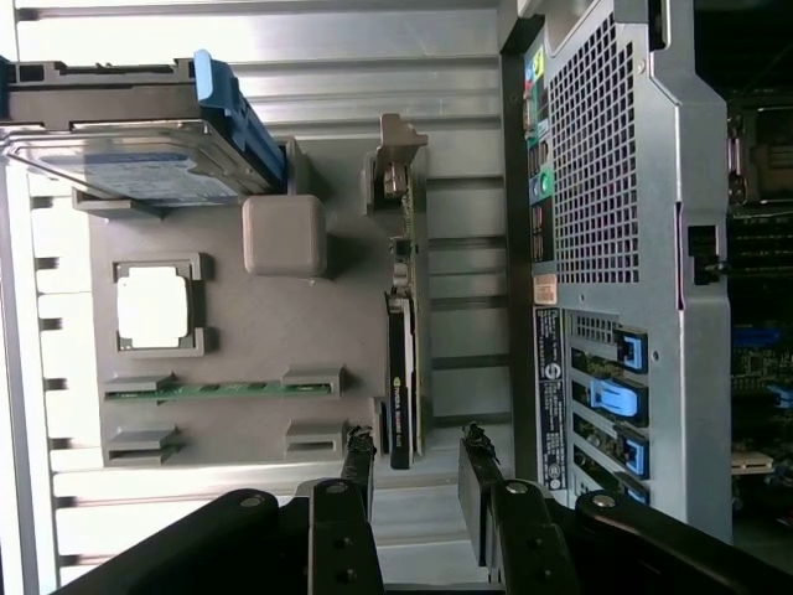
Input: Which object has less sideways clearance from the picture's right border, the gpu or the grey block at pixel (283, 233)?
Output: the gpu
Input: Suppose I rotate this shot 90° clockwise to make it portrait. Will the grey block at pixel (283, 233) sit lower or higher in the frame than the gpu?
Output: higher
